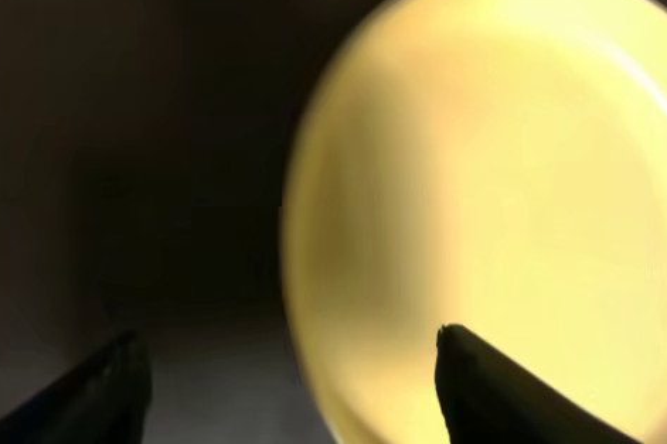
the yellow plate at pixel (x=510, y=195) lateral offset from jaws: 7.5 centimeters to the right
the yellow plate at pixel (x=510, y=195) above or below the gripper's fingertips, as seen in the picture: above
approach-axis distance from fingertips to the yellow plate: 6.4 centimeters
